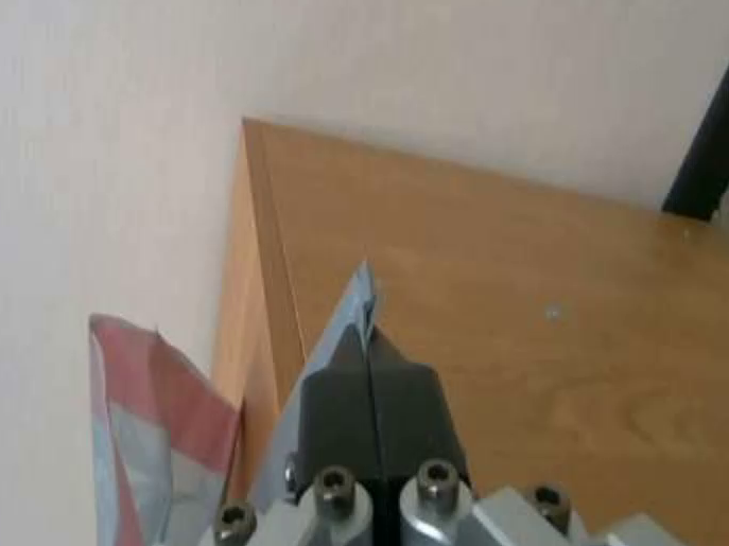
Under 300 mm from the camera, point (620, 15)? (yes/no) no
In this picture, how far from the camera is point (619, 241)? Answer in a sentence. In this image, the depth of point (619, 241) is roughly 403 mm.
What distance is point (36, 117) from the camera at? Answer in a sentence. The distance between the lens and point (36, 117) is 322 mm.
